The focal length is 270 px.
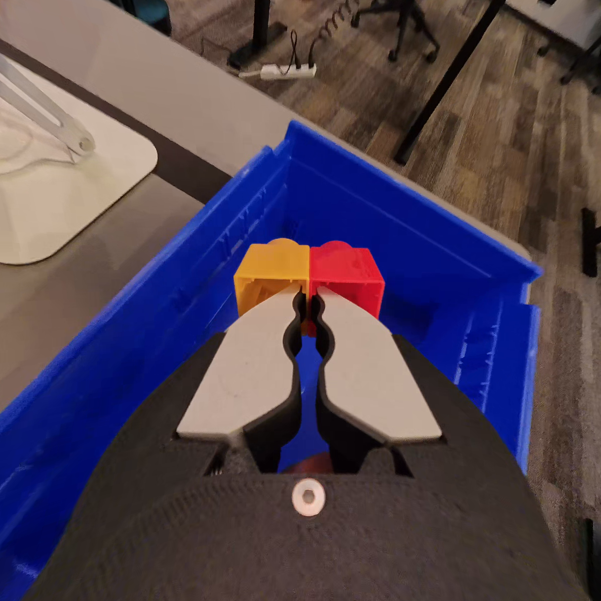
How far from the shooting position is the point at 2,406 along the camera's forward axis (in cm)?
18.3

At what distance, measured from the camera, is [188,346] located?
0.212m

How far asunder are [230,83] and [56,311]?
12.84 inches

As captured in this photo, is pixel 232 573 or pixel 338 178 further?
pixel 338 178

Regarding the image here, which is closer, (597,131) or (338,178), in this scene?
(338,178)

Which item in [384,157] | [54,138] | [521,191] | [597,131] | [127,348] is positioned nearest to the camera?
[127,348]

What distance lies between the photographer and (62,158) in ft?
0.824

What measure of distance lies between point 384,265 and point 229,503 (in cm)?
23.9

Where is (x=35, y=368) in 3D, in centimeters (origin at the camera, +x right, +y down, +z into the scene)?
(-18.3, 4.7, 19.5)

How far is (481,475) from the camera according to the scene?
0.183ft

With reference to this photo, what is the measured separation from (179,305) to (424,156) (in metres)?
1.885

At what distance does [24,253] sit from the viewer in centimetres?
21.9

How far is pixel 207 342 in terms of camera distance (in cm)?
9.3

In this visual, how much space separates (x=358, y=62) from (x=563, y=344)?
2.095m

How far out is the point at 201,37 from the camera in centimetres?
156.7

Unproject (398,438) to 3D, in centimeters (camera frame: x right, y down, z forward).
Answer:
(2.3, 3.2, 6.3)

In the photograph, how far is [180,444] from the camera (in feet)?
0.206

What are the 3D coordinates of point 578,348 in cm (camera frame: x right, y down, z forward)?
(139.0, 24.3, 132.8)

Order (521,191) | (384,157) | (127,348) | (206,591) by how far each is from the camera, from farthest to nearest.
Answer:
1. (521,191)
2. (384,157)
3. (127,348)
4. (206,591)

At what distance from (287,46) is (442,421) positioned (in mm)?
2299

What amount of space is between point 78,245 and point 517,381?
0.336m

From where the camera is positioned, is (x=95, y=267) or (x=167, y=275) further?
(x=95, y=267)

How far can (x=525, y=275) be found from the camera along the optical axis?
19.9cm
